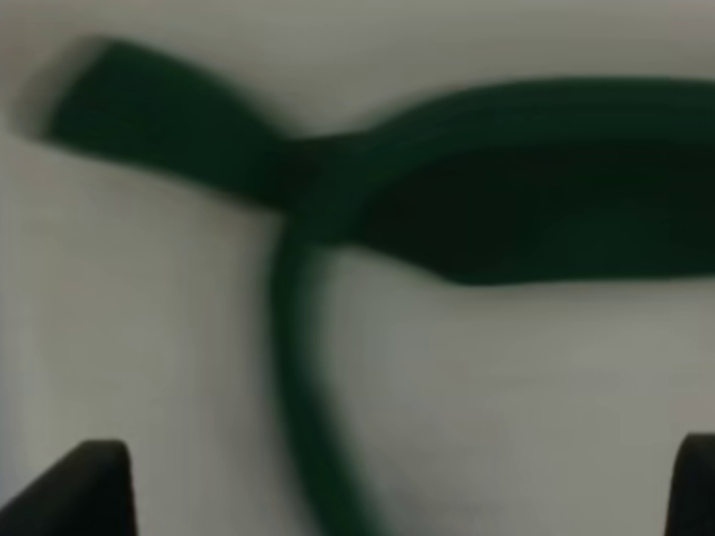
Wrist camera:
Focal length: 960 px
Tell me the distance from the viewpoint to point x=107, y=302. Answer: Depth: 284 mm.
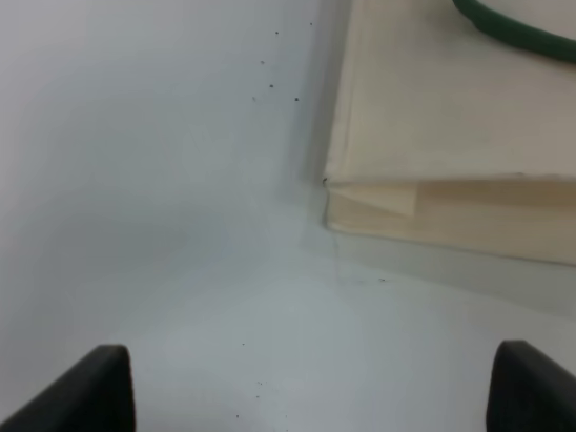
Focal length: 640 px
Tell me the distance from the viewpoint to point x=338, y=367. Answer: Depth: 380 mm.
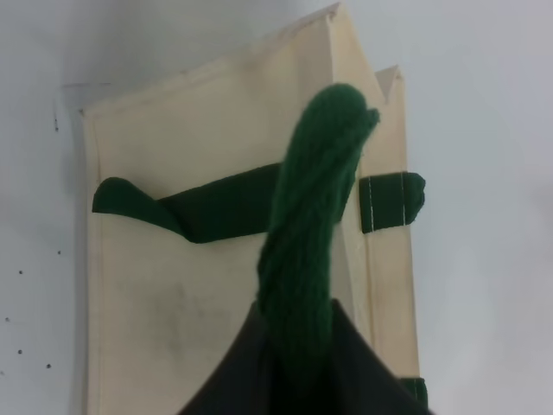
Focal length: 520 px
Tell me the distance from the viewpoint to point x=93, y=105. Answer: Depth: 452 mm.
